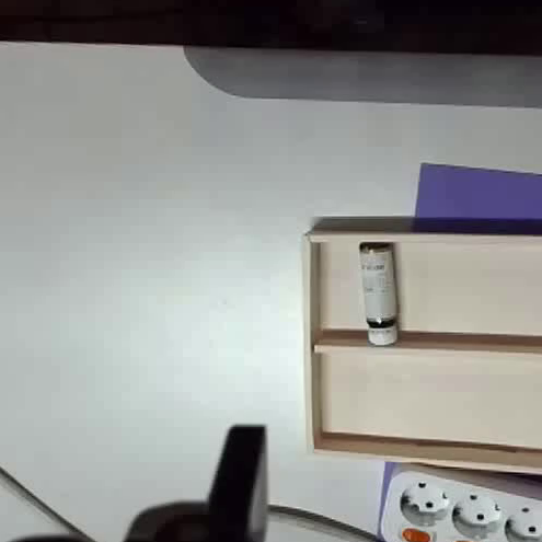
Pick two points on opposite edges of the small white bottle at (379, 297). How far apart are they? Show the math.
Actual size ≈ 8.0 cm
Opposite edges: (376, 243), (383, 345)
Size in pixels = sqrt((383 - 376)^2 + (345 - 243)^2) = 102 px
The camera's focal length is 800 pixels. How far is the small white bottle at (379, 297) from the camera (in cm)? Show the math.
Depth = focal length * actual size / size in pixels = 800 * 8.0 / 102 = 62.7 cm
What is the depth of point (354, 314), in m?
0.639
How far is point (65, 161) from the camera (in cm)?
64.2
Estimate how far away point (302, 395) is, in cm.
66.9
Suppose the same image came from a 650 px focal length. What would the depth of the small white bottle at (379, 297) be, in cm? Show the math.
Depth = focal length * actual size / size in pixels = 650 * 8.0 / 102 = 51.0 cm
